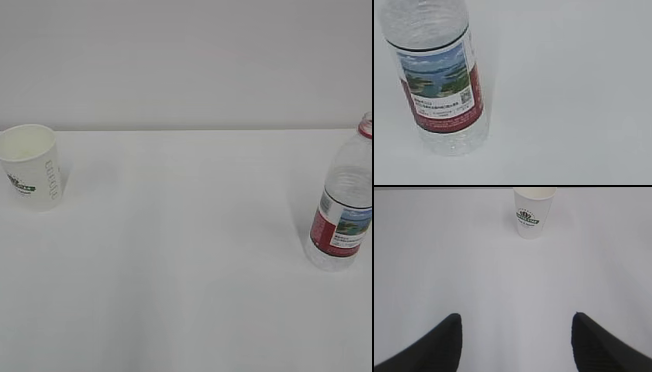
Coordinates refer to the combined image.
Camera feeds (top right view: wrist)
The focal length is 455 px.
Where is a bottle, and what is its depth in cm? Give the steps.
Position in the image: (433, 63)
Endpoints: (393, 57), (472, 42)
Apparent size = √((472 - 393)² + (57 - 42)²) = 80 px
Actual size ≈ 5.8 cm
Distance from the camera = focal length · actual size / apparent size = 455 · 5.8 / 80 = 33.0 cm
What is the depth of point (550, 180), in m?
0.405
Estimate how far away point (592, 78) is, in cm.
48.6
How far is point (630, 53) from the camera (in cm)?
51.0
